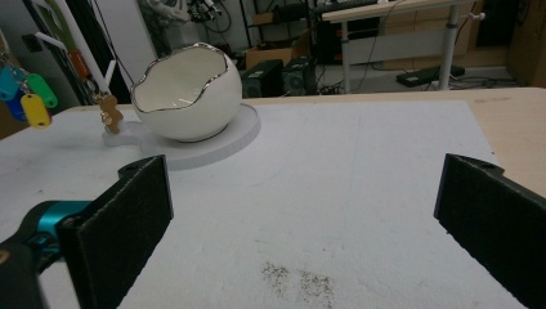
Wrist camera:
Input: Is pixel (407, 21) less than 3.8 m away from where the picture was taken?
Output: yes
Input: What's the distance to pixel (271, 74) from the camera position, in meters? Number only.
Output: 1.743
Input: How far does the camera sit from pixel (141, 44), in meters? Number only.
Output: 2.090
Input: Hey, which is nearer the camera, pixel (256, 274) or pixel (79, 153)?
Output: pixel (256, 274)
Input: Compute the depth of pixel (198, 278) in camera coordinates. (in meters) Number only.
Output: 0.197
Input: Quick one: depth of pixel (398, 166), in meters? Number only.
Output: 0.264
